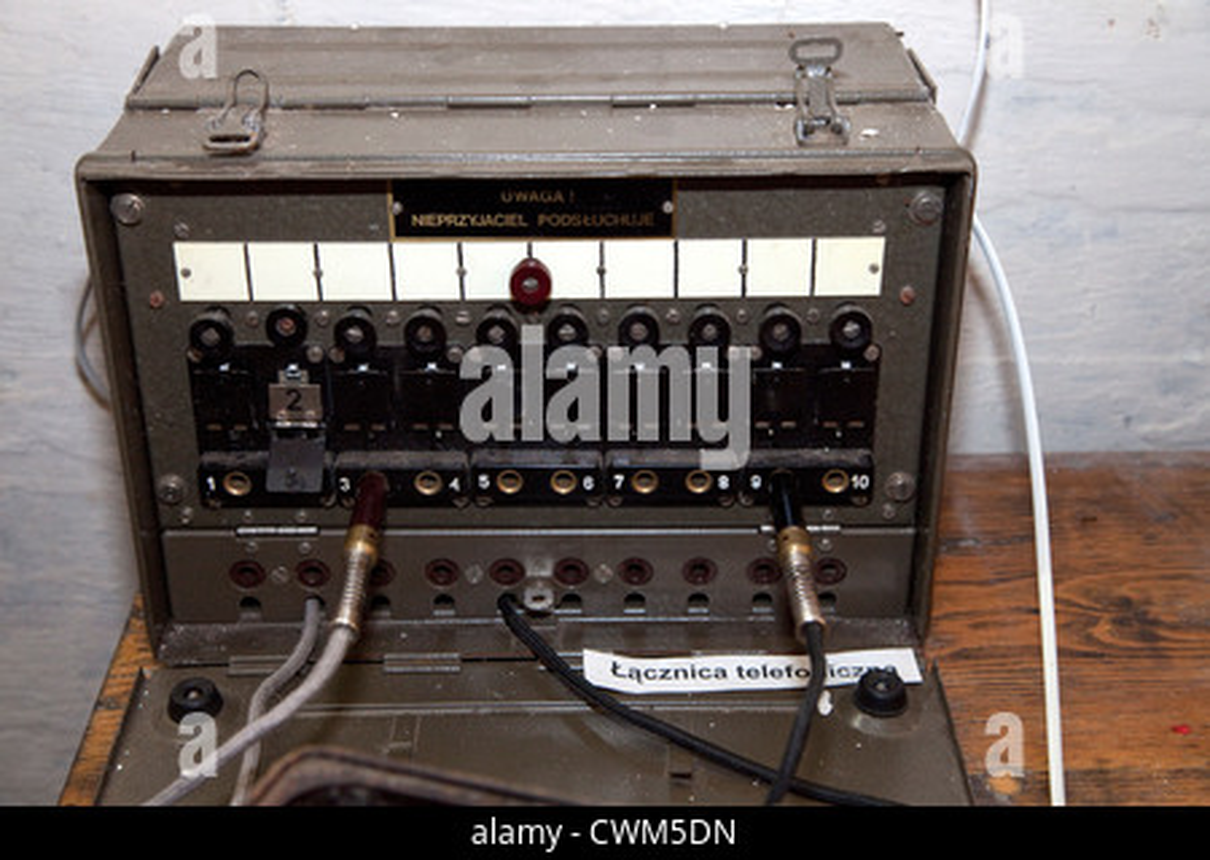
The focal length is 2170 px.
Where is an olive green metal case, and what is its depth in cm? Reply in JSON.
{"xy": [426, 259], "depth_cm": 94.1}
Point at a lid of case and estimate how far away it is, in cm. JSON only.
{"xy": [522, 65], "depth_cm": 101.3}
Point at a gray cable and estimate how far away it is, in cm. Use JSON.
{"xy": [270, 716], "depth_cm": 87.9}
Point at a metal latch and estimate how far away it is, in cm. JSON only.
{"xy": [816, 90], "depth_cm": 95.6}
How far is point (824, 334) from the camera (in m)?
0.959
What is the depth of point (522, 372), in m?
0.962
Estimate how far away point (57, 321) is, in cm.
122.2
